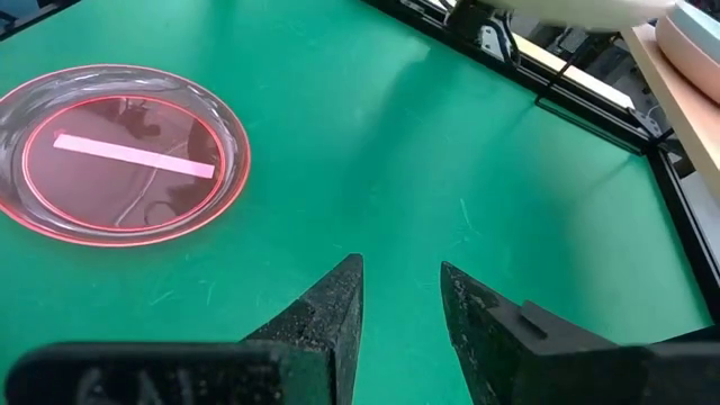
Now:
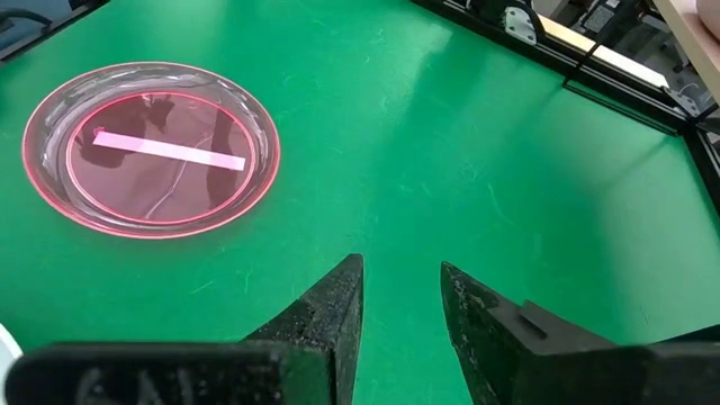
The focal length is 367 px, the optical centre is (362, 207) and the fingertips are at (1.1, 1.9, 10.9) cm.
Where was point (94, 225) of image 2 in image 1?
[49, 231]
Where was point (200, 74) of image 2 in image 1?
[170, 79]
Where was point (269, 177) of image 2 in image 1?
[238, 185]
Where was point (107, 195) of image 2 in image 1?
[66, 200]
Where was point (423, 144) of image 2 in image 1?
[395, 155]
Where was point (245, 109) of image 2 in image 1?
[216, 116]
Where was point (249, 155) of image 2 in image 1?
[218, 163]
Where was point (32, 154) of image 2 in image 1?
out of view
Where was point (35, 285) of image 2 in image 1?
out of view
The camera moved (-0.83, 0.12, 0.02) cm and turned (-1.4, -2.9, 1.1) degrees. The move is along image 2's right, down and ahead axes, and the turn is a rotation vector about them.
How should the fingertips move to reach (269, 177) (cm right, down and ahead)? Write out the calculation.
Same point in image 1: (238, 185)
Lens distortion: small
With the camera's turn undone = (238, 185) rotated by (1.4, 2.9, -1.1) degrees = (258, 179)
Shift in x = 258 - 269 = -11 px
Pixels from centre = 258 - 362 = -104 px
Depth = (focal length * move right - pixels from centre * move ahead) / shift = (367 * (-0.83) - (-104) * 0.02) / (-11) = (-304.61 - (-2.08)) / (-11) = -302.53 / (-11) = 27.5 cm
Right of the camera = (x - centre x) * depth / focal length = (269 - 362) * 27.5 / 367 = -7.0 cm
Down from the camera = (y - centre y) * depth / focal length = (177 - 207) * 27.5 / 367 = -2.2 cm
Offset = (right, down, depth) - fingertips = (-7.0, -2.2, 27.5) - (1.1, 1.9, 10.9) = (-8.1, -4.1, 16.6) cm
Is that point where the fingertips would close? no
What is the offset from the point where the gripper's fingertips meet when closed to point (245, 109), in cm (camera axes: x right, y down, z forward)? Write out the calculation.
Same point in image 1: (216, 116)
Lens distortion: small
With the camera's turn undone = (216, 116) rotated by (1.4, 2.9, -1.1) degrees = (235, 111)
Shift in x = 235 - 245 = -10 px
Pixels from centre = 235 - 362 = -127 px
Depth = (focal length * move right - pixels from centre * move ahead) / shift = (367 * (-0.83) - (-127) * 0.02) / (-10) = (-304.61 - (-2.54)) / (-10) = -302.07 / (-10) = 30.2 cm
Right of the camera = (x - centre x) * depth / focal length = (245 - 362) * 30.2 / 367 = -9.6 cm
Down from the camera = (y - centre y) * depth / focal length = (109 - 207) * 30.2 / 367 = -8.1 cm
Offset = (right, down, depth) - fingertips = (-9.6, -8.1, 30.2) - (1.1, 1.9, 10.9) = (-10.7, -10.0, 19.3) cm
Is that point where the fingertips would close? no
